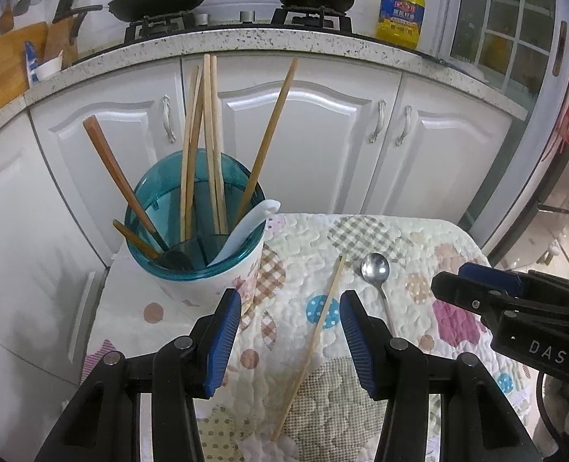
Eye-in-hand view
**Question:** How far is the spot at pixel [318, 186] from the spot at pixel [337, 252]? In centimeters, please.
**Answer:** 32.6 cm

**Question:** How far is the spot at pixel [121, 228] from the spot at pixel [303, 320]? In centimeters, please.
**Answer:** 20.0 cm

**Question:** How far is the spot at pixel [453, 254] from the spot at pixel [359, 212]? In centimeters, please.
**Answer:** 38.2 cm

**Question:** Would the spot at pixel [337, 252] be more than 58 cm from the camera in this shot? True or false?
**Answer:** false

